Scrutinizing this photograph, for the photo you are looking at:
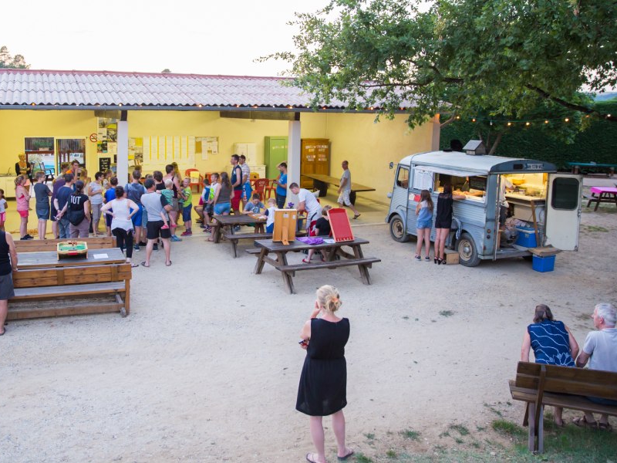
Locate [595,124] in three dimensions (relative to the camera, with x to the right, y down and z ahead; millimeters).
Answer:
(11486, -4272, 26881)

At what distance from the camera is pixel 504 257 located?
478 inches

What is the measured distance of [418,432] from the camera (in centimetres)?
608

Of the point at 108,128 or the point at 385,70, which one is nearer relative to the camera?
the point at 385,70

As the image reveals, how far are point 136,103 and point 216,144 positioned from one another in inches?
255

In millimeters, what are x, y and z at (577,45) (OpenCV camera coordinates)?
(3705, -2557, 9263)

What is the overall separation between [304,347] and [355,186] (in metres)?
13.7

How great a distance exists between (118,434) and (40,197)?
7783 mm

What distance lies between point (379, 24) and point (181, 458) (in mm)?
8934

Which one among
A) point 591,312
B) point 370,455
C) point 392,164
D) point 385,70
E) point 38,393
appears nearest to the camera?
point 370,455

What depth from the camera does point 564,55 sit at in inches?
374

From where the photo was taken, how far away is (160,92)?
1482 centimetres

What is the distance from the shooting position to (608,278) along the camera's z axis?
38.9 feet

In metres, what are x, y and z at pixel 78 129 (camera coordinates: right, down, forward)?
(-6.27, -2.78, 18.12)

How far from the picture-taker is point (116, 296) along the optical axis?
9.44 metres

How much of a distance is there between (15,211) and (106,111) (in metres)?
3.63

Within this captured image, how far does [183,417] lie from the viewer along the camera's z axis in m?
6.25

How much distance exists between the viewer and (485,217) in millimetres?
11771

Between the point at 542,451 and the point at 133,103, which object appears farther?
the point at 133,103

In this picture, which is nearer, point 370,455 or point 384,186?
point 370,455

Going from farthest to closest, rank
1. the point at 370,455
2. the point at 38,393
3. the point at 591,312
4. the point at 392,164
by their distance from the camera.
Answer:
the point at 392,164 > the point at 591,312 > the point at 38,393 > the point at 370,455

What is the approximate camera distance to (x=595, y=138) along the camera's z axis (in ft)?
89.1

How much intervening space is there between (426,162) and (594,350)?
7.89 m
